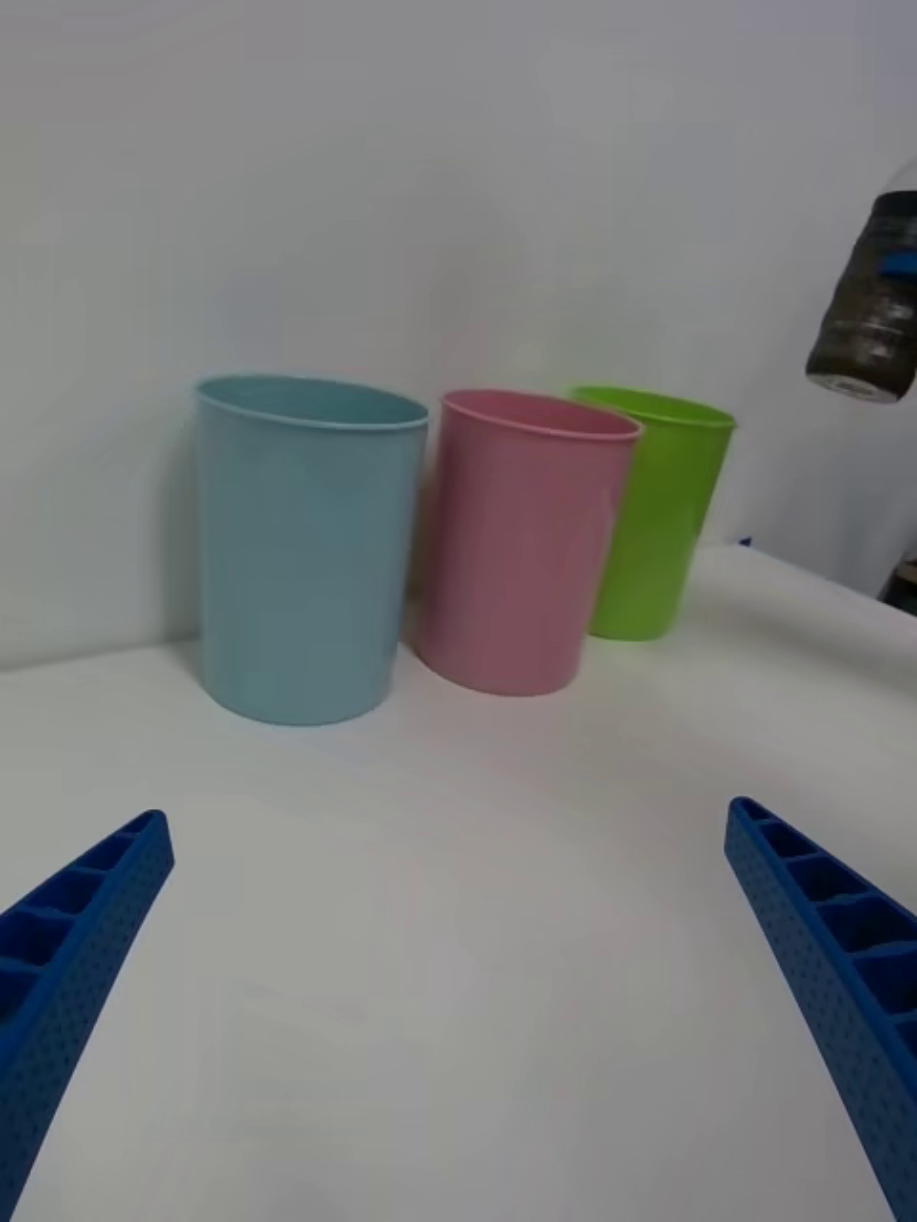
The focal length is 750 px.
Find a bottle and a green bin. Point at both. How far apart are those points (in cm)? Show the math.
Bottle: at (874, 302), depth ≈ 42.3 cm
Green bin: at (654, 506), depth ≈ 66.1 cm
Offset in the image plane ≈ 10.3 cm
Depth offset = 66.1 - 42.3 = 23.8 cm
Distance = √(offset in the image plane² + depth offset²) = √(10.3² + 23.8²) = 25.9 cm
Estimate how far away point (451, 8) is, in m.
0.514
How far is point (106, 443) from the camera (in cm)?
50.8
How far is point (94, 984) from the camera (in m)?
0.114
